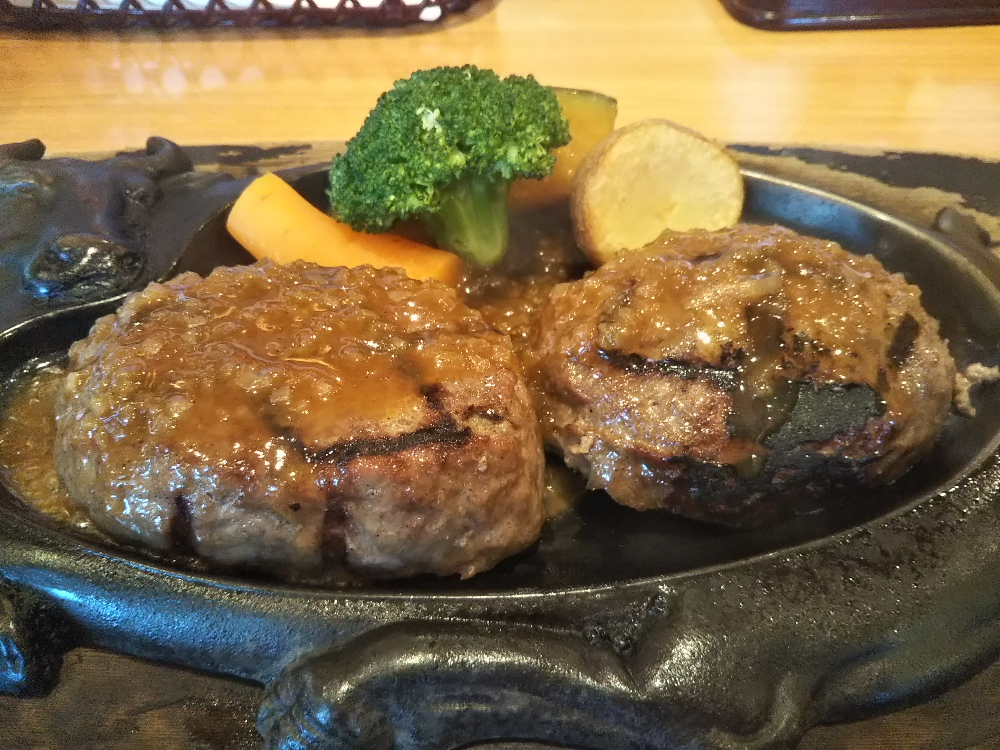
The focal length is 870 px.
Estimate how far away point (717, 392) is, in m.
0.167
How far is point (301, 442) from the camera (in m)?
0.151
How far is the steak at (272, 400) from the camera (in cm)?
17.1
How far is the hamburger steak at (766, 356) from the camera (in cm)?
18.5
